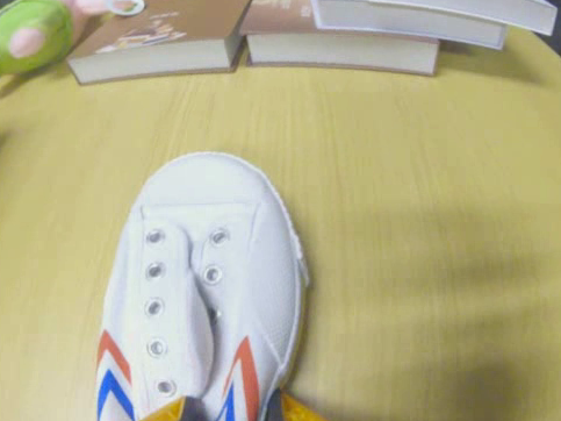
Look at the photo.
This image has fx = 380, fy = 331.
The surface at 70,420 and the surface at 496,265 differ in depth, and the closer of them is the surface at 70,420.
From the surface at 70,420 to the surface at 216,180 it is 17.2 cm.
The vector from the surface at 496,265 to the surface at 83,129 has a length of 33.9 cm.
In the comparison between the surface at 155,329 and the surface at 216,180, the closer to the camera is the surface at 155,329.
